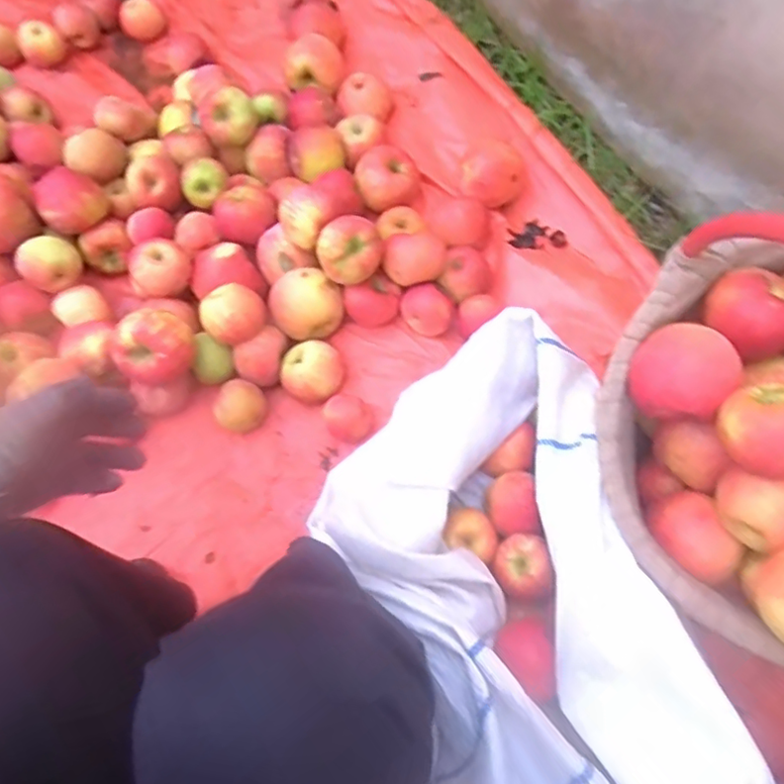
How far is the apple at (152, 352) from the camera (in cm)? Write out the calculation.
Opposite edges: (108, 346), (195, 346)
Real span ≈ 9.9 cm
Apparent span = 195 - 108 = 87 px
Focal length ≈ 600 px
Depth = focal length * real span / apparent span = 600 * 9.9 / 87 = 68.3 cm
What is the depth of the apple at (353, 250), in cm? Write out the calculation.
Opposite edges: (349, 215), (349, 285)
Real span ≈ 8.1 cm
Apparent span = 285 - 215 = 70 px
Depth = focal length * real span / apparent span = 600 * 8.1 / 70 = 69.4 cm
